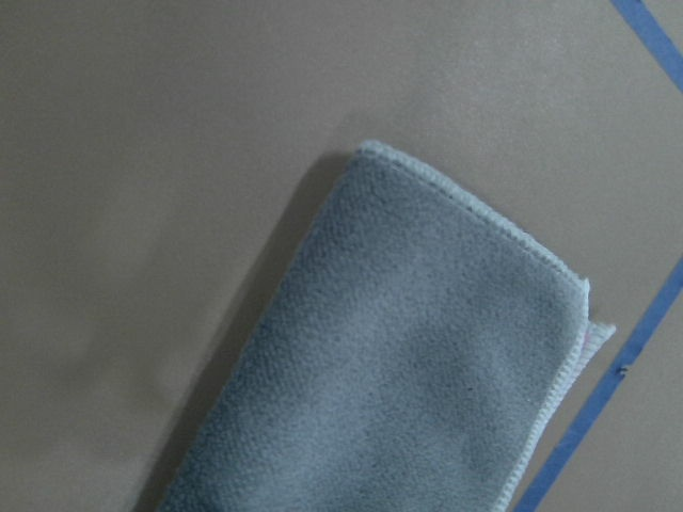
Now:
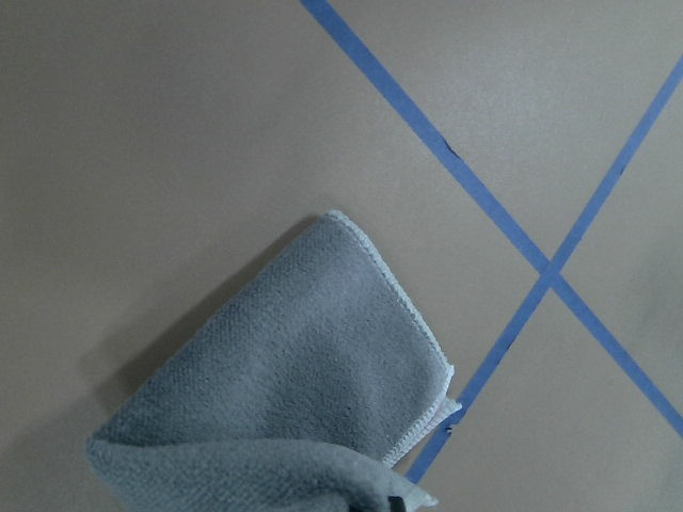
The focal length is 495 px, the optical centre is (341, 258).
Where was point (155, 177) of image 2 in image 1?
[239, 33]
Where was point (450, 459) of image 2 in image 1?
[623, 408]
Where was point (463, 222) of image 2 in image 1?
[643, 94]
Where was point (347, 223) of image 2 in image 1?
moved
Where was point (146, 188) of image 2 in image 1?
[229, 49]
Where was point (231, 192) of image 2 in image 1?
[340, 53]
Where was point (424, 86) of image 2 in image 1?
out of view
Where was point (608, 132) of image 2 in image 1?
out of view
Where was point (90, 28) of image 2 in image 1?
out of view
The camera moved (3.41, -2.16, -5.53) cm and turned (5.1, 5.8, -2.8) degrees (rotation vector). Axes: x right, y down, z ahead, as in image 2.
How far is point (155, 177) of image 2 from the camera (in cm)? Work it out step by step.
Same point in image 1: (239, 33)
Lens distortion: small
With the camera's turn undone = (239, 33) rotated by (-5.1, -5.8, 2.8) degrees = (200, 74)
Parallax in y = 74 - 177 = -103 px
Pixels from centre = 74 - 258 = -184 px
Depth = (focal length * move down - pixels from centre * move ahead) / parallax = (495 * (-2.16) - (-184) * (-5.53)) / (-103) = (-1069.2 - 1017.52) / (-103) = -2086.72 / (-103) = 20.3 cm
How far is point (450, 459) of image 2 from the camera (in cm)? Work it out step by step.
Same point in image 1: (623, 408)
Lens distortion: small
With the camera's turn undone = (623, 408) rotated by (-5.1, -5.8, 2.8) degrees = (559, 461)
Parallax in x = 559 - 450 = 109 px
Pixels from centre = 559 - 341 = 218 px
Depth = (focal length * move right - pixels from centre * move ahead) / parallax = (495 * 3.41 - 218 * (-5.53)) / 109 = (1687.95 - (-1205.54)) / 109 = 2893.49 / 109 = 26.5 cm
